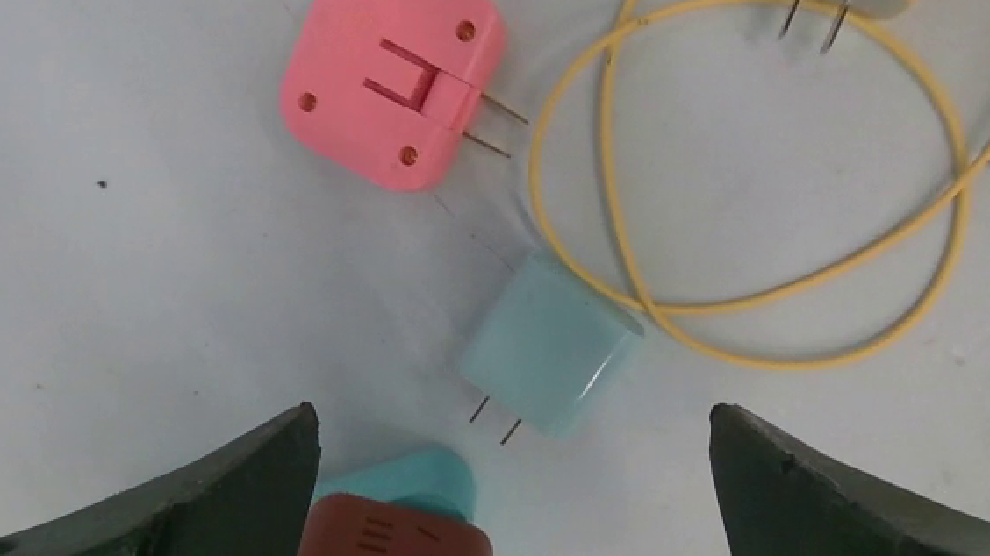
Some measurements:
Trimming the image upward from its lower edge, which of the teal plug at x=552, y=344 or the red cube adapter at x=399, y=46 is the last to be trimmed off?
the red cube adapter
If the teal plug were nudged slightly to the left in the image, would the gap between it and the red cube adapter in the photo shrink?
yes
Trimming the picture strip by strip from its top, does the red cube adapter survive longer than the teal plug?
no
Which way should I push the teal plug to get it closer to the red cube adapter: right or left, from the camera's view?
left
